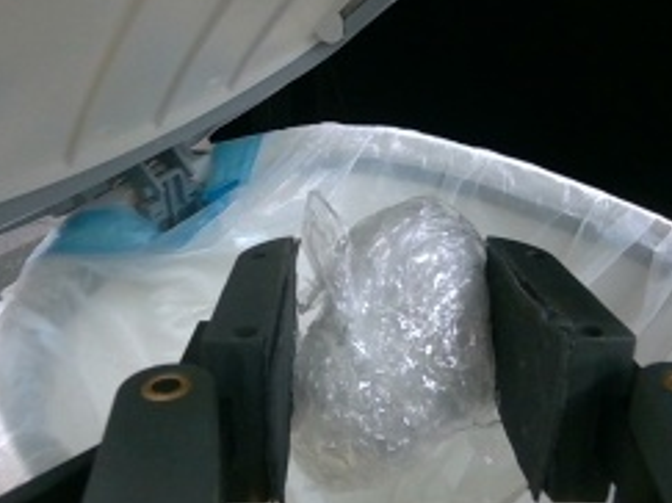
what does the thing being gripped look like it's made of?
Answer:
clear, crinkly plastic
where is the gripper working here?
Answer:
It's over an open bin with a liner bag in it.
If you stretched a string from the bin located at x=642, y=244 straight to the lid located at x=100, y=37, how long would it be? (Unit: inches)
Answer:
7.0
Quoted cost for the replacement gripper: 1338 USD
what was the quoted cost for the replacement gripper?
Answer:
1338 USD
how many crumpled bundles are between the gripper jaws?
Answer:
There is one bundle between the jaws.
